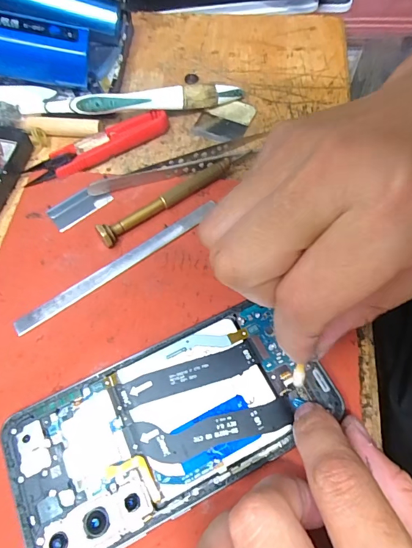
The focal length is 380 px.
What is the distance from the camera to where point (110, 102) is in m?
0.247

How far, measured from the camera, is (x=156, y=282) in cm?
21.2

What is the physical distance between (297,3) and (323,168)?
30.2cm

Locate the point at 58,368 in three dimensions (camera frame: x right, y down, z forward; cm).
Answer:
(-7.4, 4.8, 19.2)

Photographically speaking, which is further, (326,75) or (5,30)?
(326,75)

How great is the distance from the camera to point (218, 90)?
0.265 meters

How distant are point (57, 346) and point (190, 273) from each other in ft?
0.263

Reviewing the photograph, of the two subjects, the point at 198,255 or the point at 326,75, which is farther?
the point at 326,75

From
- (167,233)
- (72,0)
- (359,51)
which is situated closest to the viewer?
(167,233)

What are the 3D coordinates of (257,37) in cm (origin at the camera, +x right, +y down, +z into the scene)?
(4.1, -19.0, 30.5)

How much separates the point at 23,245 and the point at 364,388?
20.3cm

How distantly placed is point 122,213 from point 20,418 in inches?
4.88

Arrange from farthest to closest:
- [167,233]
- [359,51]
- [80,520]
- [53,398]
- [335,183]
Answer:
1. [359,51]
2. [167,233]
3. [53,398]
4. [80,520]
5. [335,183]

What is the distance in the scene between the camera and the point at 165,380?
0.594 feet

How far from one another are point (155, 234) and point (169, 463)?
0.403 feet

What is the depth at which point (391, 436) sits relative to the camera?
32.6cm

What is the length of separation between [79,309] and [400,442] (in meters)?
0.288

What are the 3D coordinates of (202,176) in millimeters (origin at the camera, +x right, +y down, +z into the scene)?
(-2, -60, 234)

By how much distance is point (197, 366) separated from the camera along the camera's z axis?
0.183 meters

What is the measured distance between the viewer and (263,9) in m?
0.345

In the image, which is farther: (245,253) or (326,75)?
(326,75)

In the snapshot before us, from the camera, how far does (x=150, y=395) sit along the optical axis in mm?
178

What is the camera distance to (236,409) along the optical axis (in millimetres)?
174
